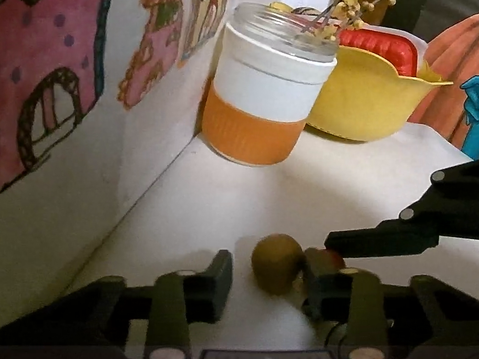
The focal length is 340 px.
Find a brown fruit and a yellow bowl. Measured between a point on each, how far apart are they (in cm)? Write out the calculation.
Brown fruit: pixel (277, 258), depth ≈ 15.9 cm
Yellow bowl: pixel (364, 101), depth ≈ 29.1 cm
Offset in the image plane ≈ 13.4 cm
Depth offset = 29.1 - 15.9 = 13.2 cm
Distance = sqrt(offset in the image plane^2 + depth offset^2) = sqrt(13.4^2 + 13.2^2) = 18.8 cm
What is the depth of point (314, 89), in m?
0.233
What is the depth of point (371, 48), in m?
0.305
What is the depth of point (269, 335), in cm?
14.6
